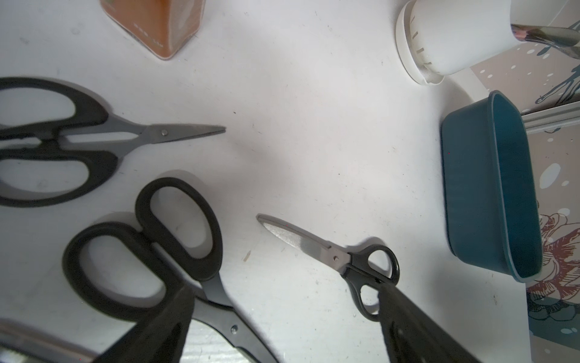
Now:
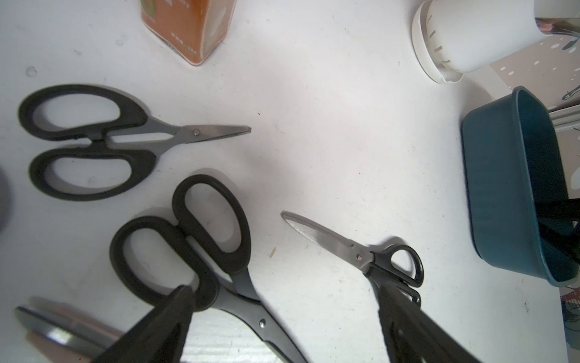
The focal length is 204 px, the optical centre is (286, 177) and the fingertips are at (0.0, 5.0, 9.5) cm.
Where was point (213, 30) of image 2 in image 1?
[181, 23]
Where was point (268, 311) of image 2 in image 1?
[240, 316]
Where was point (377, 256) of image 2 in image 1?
[354, 257]
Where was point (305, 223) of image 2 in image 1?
[282, 226]
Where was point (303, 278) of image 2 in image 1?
[278, 281]
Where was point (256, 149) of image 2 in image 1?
[231, 150]
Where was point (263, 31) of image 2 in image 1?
[241, 25]
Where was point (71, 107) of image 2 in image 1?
[16, 102]
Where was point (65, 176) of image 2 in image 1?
[10, 180]
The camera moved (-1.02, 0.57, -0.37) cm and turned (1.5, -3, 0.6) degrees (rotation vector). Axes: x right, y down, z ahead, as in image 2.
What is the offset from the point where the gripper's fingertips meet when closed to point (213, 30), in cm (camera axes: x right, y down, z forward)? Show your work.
Match in image 1: (181, 23)
Lens distortion: small
Corrected for the turn = (181, 23) rotated by (-1.5, 3, -0.6) degrees = (194, 36)
Parallax in x = 194 − 213 = -19 px
Pixels from centre = 194 − 286 = -92 px
Depth = (focal length × move right − pixels from centre × move ahead) ÷ parallax = (204 × (-1.02) − (-92) × (-0.37)) ÷ (-19) = (-208.08 − 34.04) ÷ (-19) = -242.12 ÷ (-19) = 12.7 cm
Right of the camera ≈ -4.6 cm
Down from the camera ≈ -8.6 cm
Offset = (right, down, depth) − fingertips = (-4.6, -8.6, 12.7) − (0.0, 5.0, 9.5) = (-4.6, -13.6, 3.2) cm
If I closed now, would that point be between the fingertips? no
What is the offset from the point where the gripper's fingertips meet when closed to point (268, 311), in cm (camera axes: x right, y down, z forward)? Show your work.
Match in image 1: (240, 316)
Lens distortion: small
Corrected for the turn = (240, 316) rotated by (-1.5, 3, -0.6) degrees = (252, 323)
Parallax in x = 252 − 268 = -16 px
Pixels from centre = 252 − 286 = -34 px
Depth = (focal length × move right − pixels from centre × move ahead) ÷ parallax = (204 × (-1.02) − (-34) × (-0.37)) ÷ (-16) = (-208.08 − 12.58) ÷ (-16) = -220.66 ÷ (-16) = 13.8 cm
Right of the camera ≈ -1.3 cm
Down from the camera ≈ 8.5 cm
Offset = (right, down, depth) − fingertips = (-1.3, 8.5, 13.8) − (0.0, 5.0, 9.5) = (-1.3, 3.5, 4.3) cm
If I closed now, would that point be between the fingertips? no
